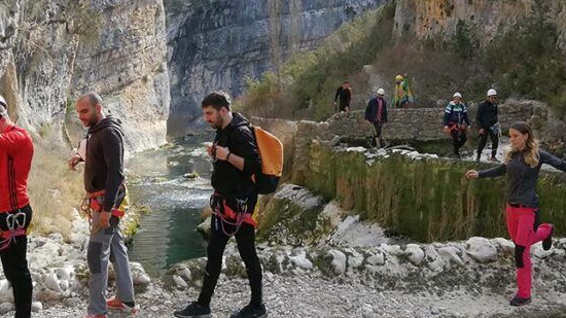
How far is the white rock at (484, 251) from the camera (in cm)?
905.5
